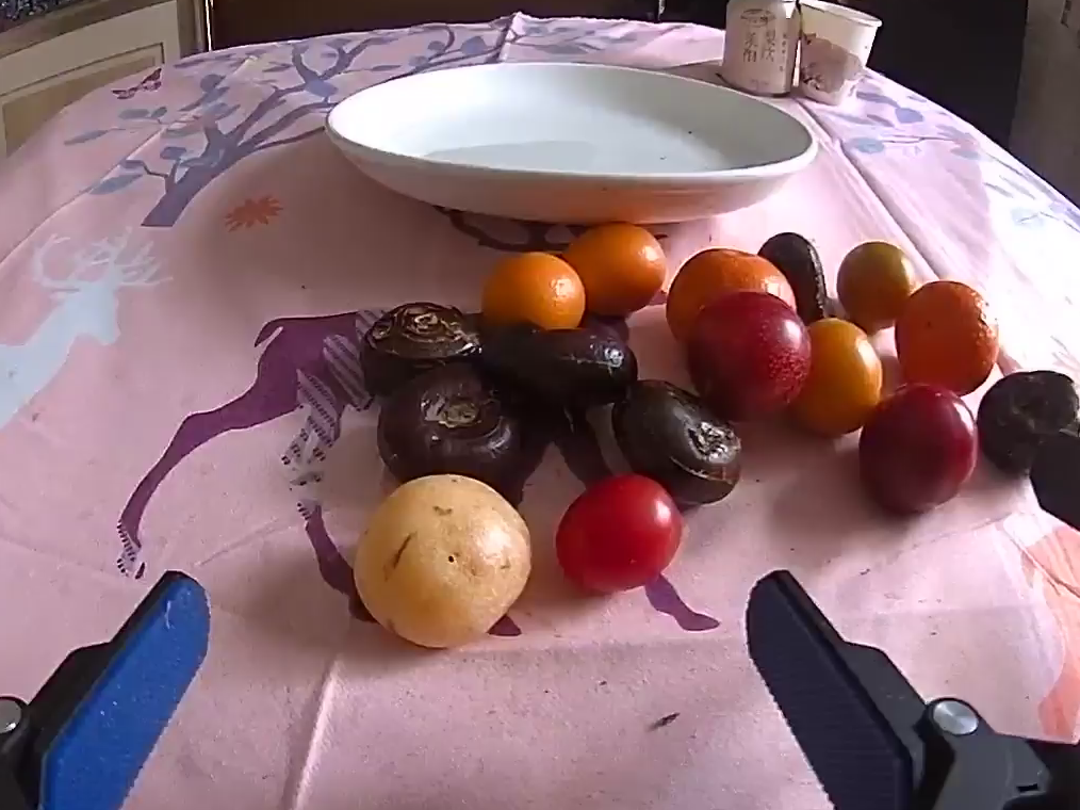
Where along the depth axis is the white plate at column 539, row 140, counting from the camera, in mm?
367 millimeters
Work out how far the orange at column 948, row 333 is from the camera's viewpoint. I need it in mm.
194 millimeters
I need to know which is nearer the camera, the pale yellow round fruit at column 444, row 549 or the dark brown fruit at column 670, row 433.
the pale yellow round fruit
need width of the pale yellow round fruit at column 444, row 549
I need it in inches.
1.7 inches
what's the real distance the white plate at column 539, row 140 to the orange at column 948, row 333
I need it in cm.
25.4 centimeters
